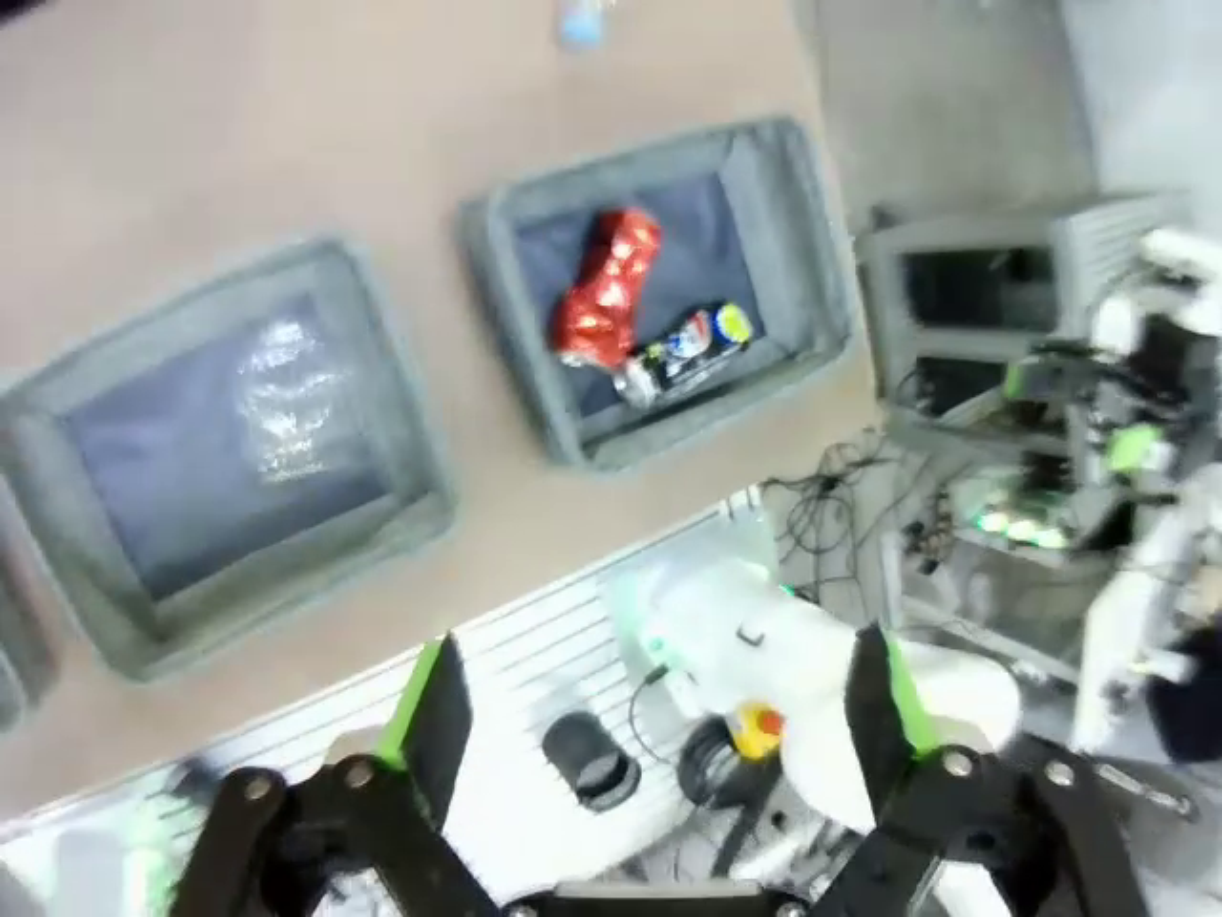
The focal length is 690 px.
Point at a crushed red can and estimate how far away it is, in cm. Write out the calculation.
Position in the image: (592, 323)
Opposite edges: (585, 365), (625, 211)
Span in pixels = sqrt((625 - 585)^2 + (365 - 211)^2) = 159 px
Actual span ≈ 12.0 cm
Distance = focal length * actual span / span in pixels = 690 * 12.0 / 159 = 52.1 cm
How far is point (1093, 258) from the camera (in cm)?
120.1
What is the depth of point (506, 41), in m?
0.470
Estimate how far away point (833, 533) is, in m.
1.946
